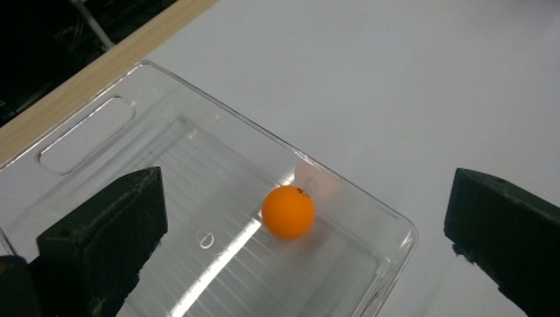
I need the actual distance from the ball seen at (287, 213) to the bin seen at (85, 135), not the on-screen one. Tell me briefly. roughly 19.3 cm
I'm about to grab the ball. How wide is it? Tell me briefly. roughly 3.9 cm
what depth is the ball at
Tell me briefly. It's roughly 20.4 cm from the lens.
Could you estimate how far the bin is from the camera? Tell me briefly. Roughly 25.2 cm.
